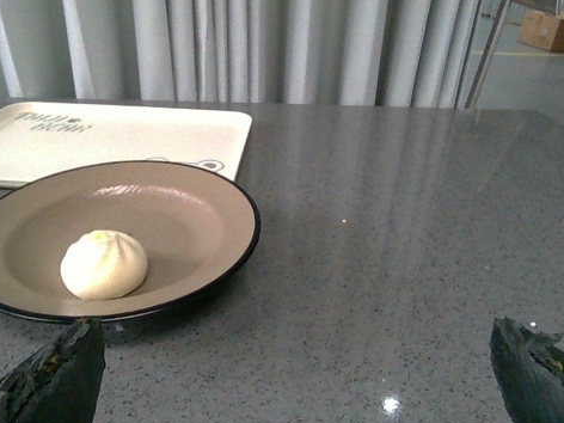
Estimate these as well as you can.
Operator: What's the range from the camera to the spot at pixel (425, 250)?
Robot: 0.435 m.
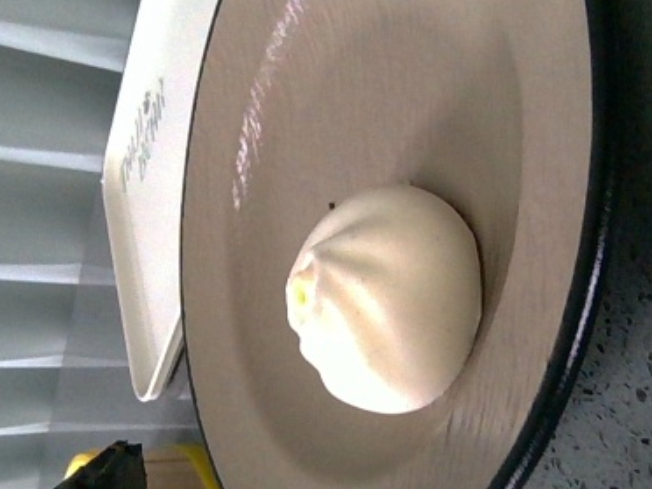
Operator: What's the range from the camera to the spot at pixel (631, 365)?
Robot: 0.153 m.
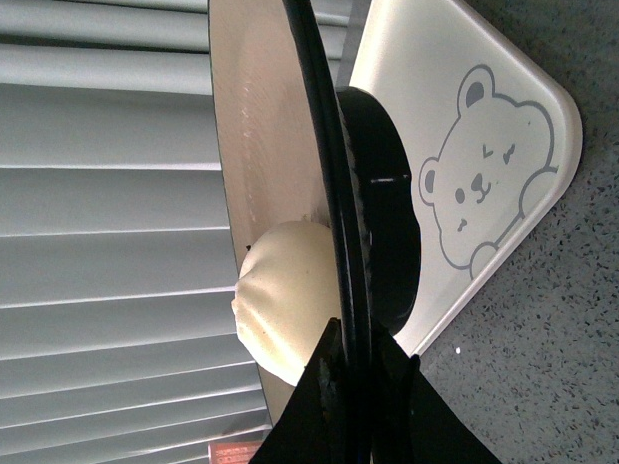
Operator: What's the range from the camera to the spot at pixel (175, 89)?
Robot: 0.462 m.
